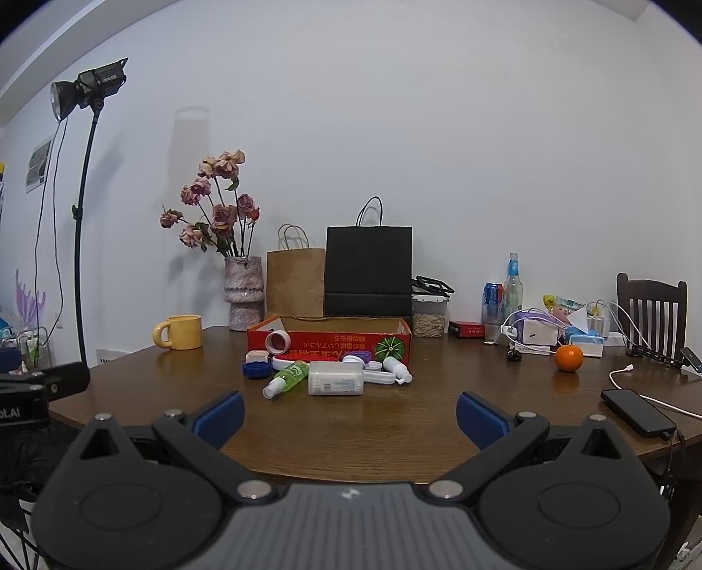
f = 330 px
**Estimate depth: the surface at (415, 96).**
0.955 m

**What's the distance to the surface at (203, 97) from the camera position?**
1.048 m

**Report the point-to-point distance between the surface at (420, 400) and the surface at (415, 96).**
1.035 m

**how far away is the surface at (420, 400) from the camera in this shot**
0.476 m

